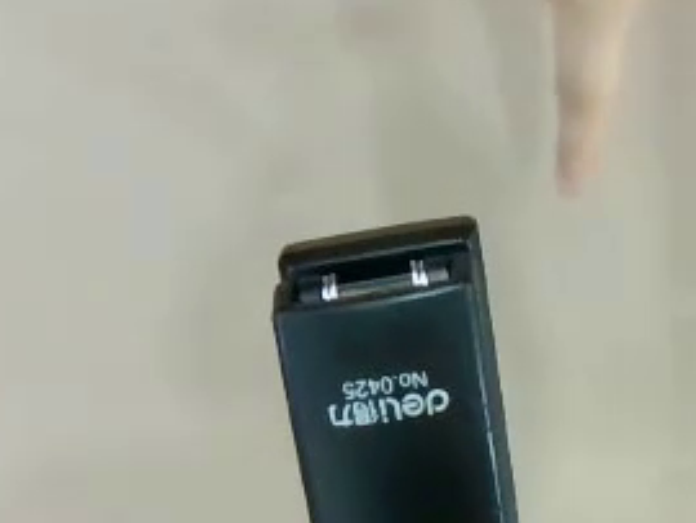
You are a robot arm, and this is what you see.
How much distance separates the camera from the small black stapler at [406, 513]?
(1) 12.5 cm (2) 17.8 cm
(1)
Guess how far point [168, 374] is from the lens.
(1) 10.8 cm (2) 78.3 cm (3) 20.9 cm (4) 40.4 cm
(4)
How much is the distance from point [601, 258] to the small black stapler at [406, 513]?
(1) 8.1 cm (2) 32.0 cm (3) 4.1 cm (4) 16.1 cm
(2)
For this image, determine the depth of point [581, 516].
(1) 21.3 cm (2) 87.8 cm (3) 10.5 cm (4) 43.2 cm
(4)
